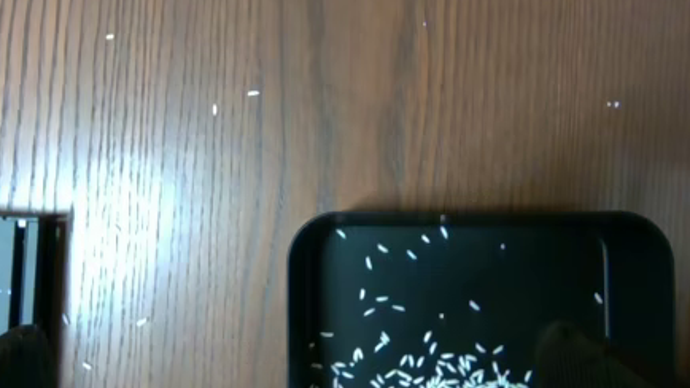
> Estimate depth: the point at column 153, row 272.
about 29.0 centimeters
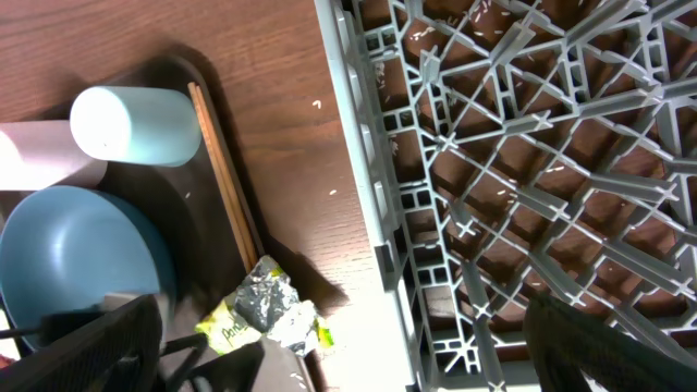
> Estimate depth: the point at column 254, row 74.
about 33.4 centimeters
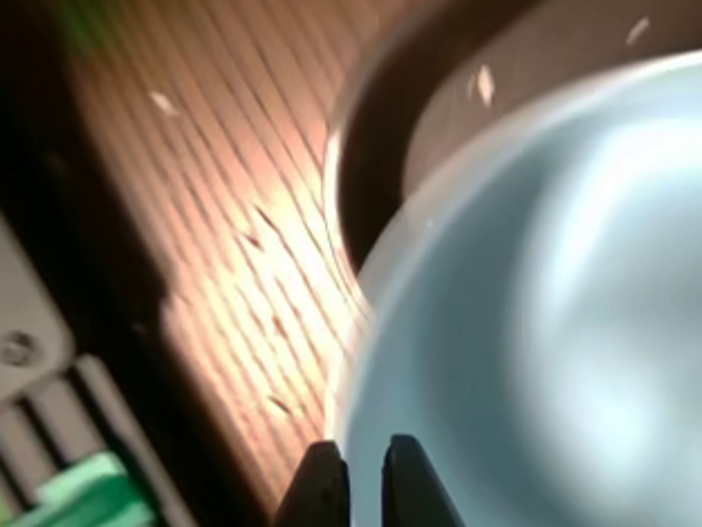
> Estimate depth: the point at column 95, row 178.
about 20.3 centimeters
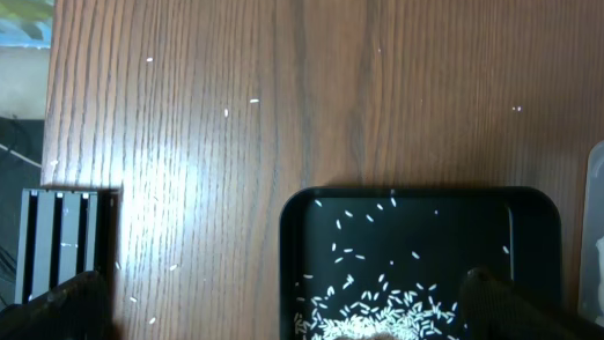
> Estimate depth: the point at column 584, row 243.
about 29.6 centimeters
